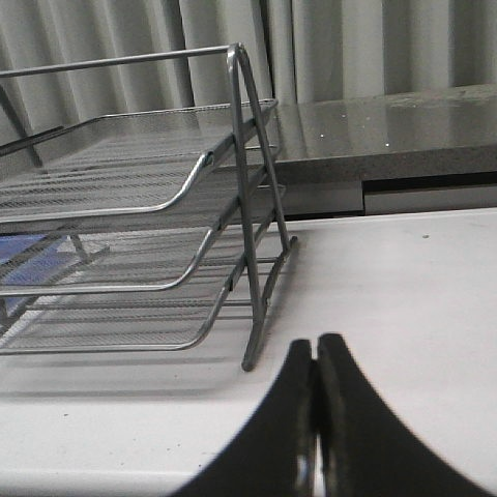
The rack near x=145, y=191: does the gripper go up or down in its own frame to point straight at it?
down
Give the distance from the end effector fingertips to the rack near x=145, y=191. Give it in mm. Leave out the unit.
359
